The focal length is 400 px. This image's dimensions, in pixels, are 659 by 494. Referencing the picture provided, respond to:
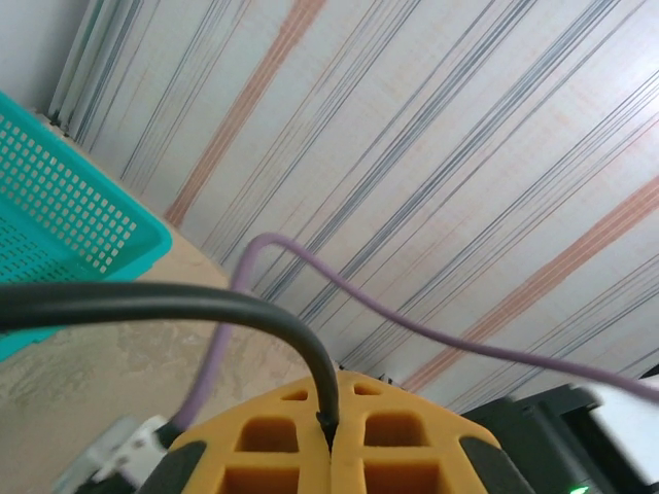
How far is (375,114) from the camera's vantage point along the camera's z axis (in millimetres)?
585

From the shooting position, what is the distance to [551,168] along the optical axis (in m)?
0.554

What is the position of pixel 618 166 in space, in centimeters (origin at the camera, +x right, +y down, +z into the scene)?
(39.4, -10.5, 53.4)

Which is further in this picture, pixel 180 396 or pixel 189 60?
pixel 189 60

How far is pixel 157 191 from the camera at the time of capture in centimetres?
71.4

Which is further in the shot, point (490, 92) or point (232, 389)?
point (490, 92)

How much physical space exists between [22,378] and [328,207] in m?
0.442

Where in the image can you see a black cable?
(155, 301)

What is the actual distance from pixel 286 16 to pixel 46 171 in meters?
0.375

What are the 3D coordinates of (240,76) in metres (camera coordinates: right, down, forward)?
(-0.130, -0.257, 0.612)

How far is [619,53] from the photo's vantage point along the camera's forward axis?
0.493 meters

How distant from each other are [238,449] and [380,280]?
61.5cm

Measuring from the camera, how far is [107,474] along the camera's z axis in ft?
0.506

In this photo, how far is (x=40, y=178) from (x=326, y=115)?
381 mm

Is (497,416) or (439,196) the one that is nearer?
(497,416)

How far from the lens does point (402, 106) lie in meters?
0.573

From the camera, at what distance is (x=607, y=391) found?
212 mm

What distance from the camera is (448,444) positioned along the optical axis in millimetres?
61
